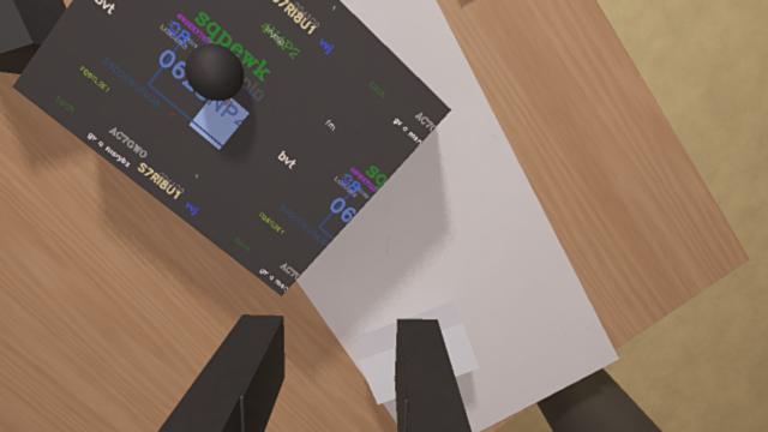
[request] What vertical offset, in the gripper frame, lies between the box seen at <250, 147> and the gripper's approach axis in cm?
[reply] The box seen at <250, 147> is 5.5 cm up.
[request] What vertical offset, in the gripper frame, lies between the ball and the gripper's approach axis in cm?
[reply] The ball is 9.3 cm up.
[request] What vertical offset, in the gripper frame, lies between the block seen at <383, 351> and the gripper's approach axis in cm?
[reply] The block seen at <383, 351> is 10.2 cm down.
